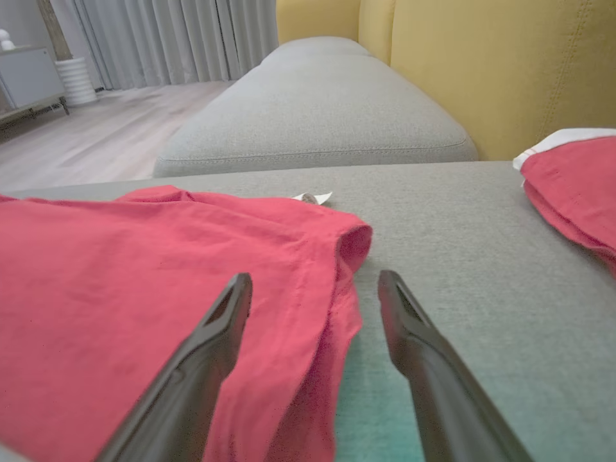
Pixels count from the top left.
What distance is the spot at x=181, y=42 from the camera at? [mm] It's about 3175 mm away.
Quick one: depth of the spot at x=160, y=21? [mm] Roughly 3090 mm from the viewpoint.
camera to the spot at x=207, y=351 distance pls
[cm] 7.5 cm, roughly.
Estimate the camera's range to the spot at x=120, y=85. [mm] 3376 mm.
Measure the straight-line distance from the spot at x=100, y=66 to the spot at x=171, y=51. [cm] Somewhere around 77.3 cm.
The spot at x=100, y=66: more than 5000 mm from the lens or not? no
